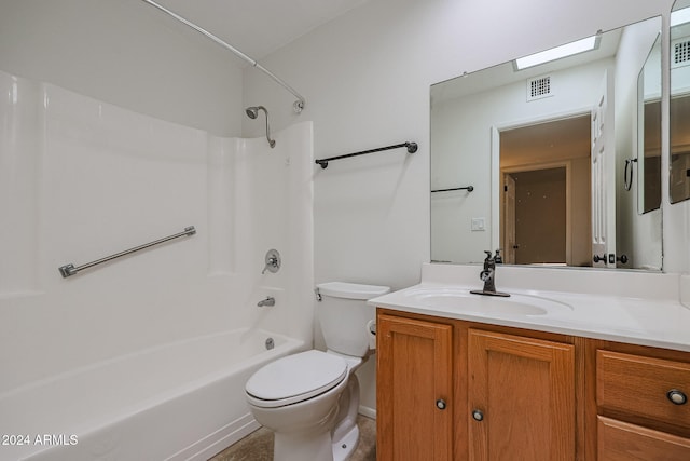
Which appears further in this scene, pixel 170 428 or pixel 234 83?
pixel 234 83

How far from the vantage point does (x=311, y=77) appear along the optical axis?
199cm

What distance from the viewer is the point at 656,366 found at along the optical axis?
682mm

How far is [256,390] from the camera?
1.14 meters

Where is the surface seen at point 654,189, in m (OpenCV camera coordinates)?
(1.12, -0.15, 1.07)

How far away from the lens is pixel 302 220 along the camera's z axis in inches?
77.4

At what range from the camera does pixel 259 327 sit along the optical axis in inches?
84.7

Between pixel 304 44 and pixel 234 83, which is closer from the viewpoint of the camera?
pixel 304 44

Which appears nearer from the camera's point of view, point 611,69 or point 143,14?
point 611,69

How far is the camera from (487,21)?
1.38 m

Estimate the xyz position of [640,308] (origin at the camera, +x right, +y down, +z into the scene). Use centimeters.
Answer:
(95, 25, 95)

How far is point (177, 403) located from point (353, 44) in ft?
6.84

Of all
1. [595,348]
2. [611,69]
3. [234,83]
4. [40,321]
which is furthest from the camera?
[234,83]

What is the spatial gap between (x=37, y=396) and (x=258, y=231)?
138 centimetres

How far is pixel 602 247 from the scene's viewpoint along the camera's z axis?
117 cm

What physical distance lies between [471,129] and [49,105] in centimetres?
210

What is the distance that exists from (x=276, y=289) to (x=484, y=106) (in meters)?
1.67

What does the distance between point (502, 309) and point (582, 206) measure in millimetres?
535

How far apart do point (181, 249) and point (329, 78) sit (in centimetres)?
149

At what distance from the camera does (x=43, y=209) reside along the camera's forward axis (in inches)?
57.9

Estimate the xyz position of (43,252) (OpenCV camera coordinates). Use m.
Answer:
(-1.48, 0.11, 1.47)

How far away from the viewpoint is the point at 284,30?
2012 mm

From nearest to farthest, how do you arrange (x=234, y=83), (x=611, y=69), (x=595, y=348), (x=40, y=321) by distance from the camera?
(x=595, y=348) → (x=611, y=69) → (x=40, y=321) → (x=234, y=83)
